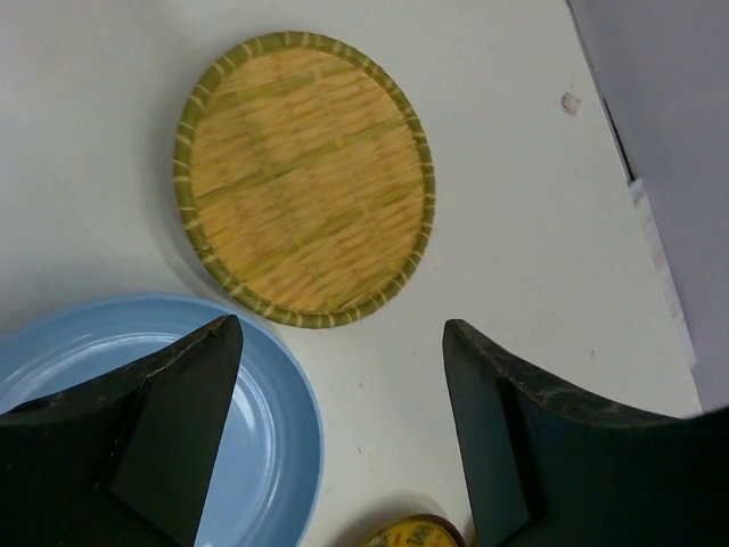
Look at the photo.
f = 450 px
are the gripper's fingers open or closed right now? they're open, with a clear gap between them.
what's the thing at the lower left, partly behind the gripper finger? a blue plate
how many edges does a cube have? twelve
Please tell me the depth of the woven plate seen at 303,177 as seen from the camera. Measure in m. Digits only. 0.282
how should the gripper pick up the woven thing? grip it gently by the rim so the weave doesn't get crushed.
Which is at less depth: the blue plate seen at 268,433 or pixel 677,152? blue plate seen at 268,433
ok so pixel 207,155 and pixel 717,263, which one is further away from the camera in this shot pixel 717,263
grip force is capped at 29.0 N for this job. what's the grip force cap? 29.0 N
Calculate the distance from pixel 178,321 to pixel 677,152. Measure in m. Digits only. 0.563
